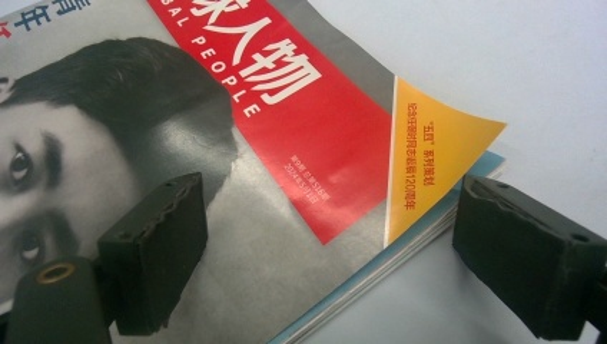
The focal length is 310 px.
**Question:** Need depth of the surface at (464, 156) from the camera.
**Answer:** 4.3 in

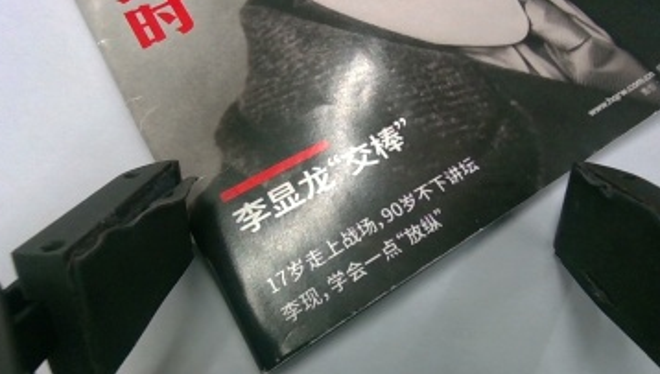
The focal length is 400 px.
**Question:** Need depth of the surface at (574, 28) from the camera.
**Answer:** 4.5 in

